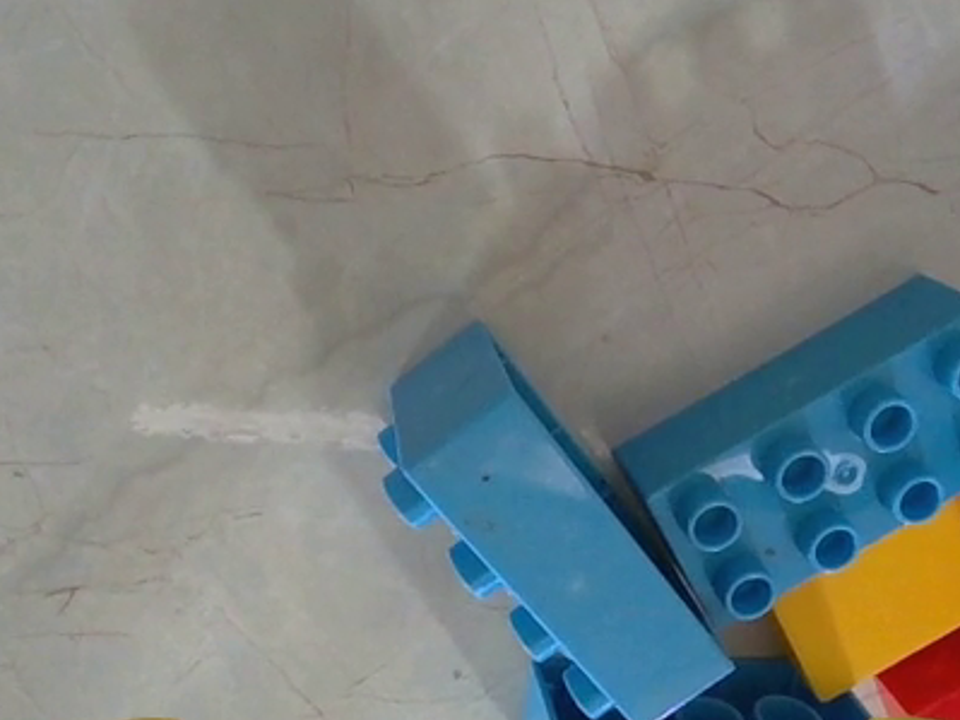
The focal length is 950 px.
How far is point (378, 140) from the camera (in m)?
0.141
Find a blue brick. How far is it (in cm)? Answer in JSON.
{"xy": [487, 458], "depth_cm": 13.0}
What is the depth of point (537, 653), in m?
0.149
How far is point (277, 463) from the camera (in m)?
0.158
